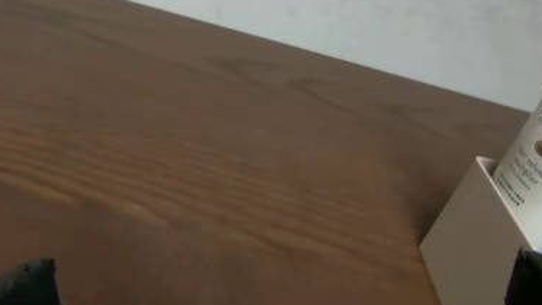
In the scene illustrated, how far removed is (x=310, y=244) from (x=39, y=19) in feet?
1.21

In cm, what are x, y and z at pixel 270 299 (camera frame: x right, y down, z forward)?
(0.0, 9.0, 29.8)

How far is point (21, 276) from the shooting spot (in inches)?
3.46

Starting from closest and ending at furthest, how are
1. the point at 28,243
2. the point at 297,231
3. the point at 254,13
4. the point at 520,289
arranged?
the point at 520,289 → the point at 28,243 → the point at 297,231 → the point at 254,13

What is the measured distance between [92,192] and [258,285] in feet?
0.42

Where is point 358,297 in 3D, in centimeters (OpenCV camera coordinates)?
(5.8, 9.4, 31.8)

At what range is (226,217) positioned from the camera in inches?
13.44

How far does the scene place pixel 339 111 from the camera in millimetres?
506

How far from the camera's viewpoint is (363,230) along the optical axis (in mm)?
369

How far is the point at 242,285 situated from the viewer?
30.0 cm

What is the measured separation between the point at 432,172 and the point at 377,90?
146 mm

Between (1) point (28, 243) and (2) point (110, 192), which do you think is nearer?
(1) point (28, 243)

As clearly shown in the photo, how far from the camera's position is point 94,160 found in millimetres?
350

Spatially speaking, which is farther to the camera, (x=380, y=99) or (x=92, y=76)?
(x=380, y=99)

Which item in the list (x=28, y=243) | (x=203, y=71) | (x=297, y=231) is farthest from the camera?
(x=203, y=71)

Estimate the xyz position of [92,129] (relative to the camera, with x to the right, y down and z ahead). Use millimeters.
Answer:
(-142, -18, 374)

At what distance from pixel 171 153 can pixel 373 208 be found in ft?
0.56

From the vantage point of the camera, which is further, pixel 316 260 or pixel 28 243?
pixel 316 260

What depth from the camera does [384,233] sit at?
1.225 feet

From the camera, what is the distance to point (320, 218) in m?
0.37

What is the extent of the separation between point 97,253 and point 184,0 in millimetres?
382

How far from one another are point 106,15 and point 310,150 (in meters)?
0.29

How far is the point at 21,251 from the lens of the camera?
0.28 metres
